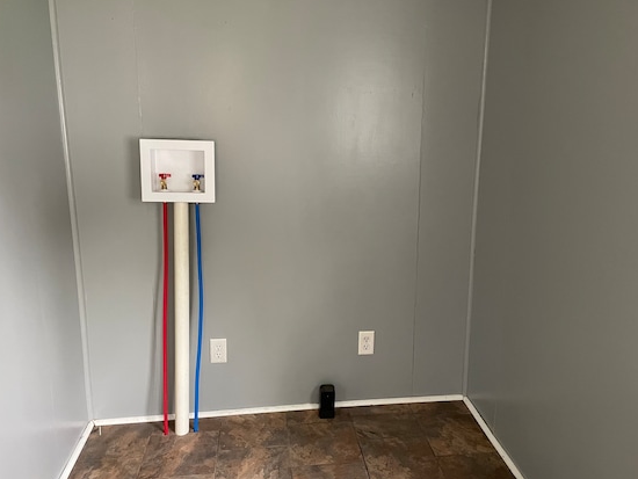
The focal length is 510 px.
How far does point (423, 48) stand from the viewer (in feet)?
7.18

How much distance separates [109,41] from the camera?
2030mm

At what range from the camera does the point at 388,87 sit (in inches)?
86.7

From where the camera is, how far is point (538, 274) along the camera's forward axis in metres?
1.80

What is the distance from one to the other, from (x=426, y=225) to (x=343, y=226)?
39 cm

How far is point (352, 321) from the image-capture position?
94.3 inches

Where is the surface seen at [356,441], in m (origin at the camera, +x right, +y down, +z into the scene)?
(0.16, 0.87, 2.21)

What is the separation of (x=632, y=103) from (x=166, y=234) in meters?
1.73

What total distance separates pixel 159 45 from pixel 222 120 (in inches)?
14.6

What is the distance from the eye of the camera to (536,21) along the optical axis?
70.8 inches

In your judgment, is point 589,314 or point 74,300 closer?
point 589,314

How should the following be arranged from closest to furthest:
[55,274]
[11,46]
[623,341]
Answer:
[623,341] → [11,46] → [55,274]

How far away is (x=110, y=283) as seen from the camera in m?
2.22

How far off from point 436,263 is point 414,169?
0.45m

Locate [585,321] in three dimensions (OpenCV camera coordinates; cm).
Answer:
(81, 25, 153)

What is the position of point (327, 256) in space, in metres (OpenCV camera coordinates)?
(0.04, 0.08, 2.32)

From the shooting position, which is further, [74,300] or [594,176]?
[74,300]

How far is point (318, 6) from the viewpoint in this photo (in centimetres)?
210

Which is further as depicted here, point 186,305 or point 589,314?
point 186,305

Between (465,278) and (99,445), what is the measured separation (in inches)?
69.4

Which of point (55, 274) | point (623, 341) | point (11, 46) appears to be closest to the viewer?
point (623, 341)

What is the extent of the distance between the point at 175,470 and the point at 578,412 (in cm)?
149

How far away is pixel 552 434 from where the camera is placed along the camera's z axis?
68.2 inches
